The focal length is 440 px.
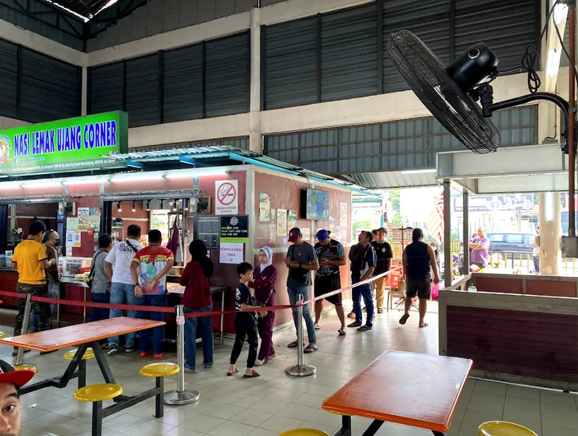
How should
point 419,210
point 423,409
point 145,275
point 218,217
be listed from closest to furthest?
1. point 423,409
2. point 145,275
3. point 218,217
4. point 419,210

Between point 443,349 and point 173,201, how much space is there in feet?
19.4

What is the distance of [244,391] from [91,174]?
5611 mm

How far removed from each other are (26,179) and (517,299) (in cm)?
917

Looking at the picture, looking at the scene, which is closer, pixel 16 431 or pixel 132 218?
pixel 16 431

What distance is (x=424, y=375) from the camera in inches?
114

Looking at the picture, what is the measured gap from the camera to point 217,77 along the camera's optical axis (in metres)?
12.3

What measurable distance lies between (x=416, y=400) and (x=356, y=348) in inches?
152

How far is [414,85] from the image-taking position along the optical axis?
235 centimetres

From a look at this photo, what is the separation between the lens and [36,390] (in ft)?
14.4

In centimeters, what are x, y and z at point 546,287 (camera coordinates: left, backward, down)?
(-376, -636, 102)

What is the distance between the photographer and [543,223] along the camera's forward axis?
10820 millimetres

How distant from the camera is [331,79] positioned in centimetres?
1089

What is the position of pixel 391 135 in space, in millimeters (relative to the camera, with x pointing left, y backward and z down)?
(-2456, -10406, -1961)

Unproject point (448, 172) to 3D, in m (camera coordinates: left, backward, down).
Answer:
(-1.90, -5.18, -0.55)

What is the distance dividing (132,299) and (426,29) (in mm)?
8584

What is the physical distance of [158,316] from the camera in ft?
19.3

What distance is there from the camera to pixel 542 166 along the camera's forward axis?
479cm

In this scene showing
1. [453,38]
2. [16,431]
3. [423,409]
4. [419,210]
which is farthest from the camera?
[419,210]

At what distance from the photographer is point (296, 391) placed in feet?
15.1

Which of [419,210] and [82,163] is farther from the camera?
[419,210]

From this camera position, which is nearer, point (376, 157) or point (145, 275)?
point (145, 275)

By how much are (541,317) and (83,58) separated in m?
15.0
